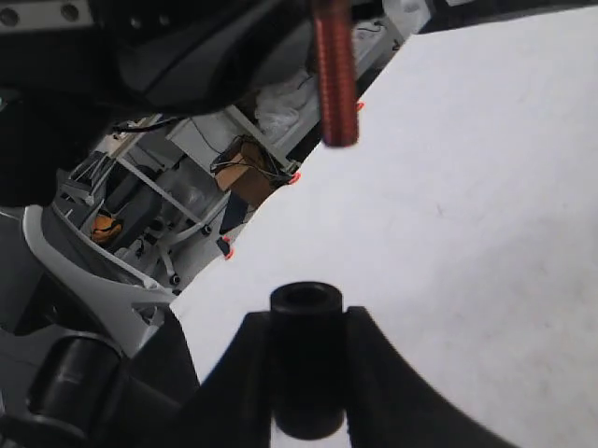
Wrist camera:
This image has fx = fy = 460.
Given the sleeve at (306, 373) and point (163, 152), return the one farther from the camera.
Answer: point (163, 152)
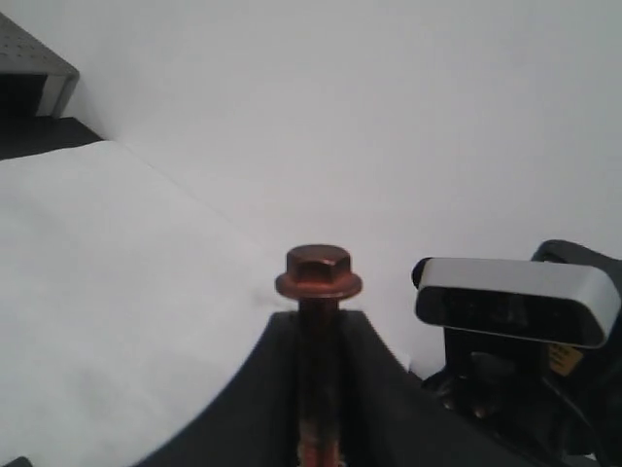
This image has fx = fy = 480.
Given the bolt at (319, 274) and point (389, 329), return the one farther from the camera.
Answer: point (389, 329)
